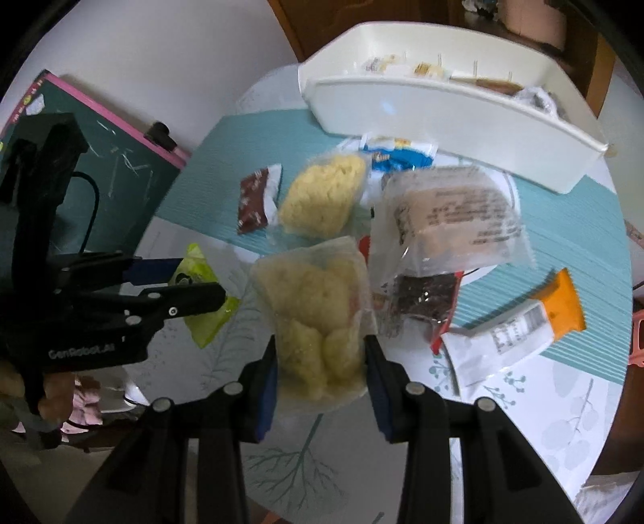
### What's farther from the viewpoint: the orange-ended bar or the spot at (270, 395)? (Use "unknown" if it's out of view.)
The orange-ended bar

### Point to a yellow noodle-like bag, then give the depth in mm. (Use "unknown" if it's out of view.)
(322, 198), 180 mm

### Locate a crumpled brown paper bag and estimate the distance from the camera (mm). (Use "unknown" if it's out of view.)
unknown

